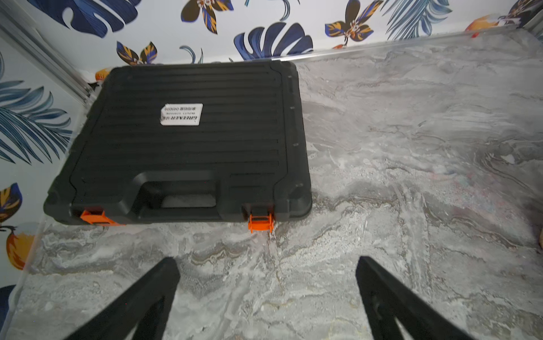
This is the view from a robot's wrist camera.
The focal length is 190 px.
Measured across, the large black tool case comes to 35 cm.
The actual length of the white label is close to 7 cm.
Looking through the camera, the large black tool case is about 28 cm away.
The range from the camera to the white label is 31 cm.
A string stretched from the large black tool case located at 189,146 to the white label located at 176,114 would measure 7 cm.
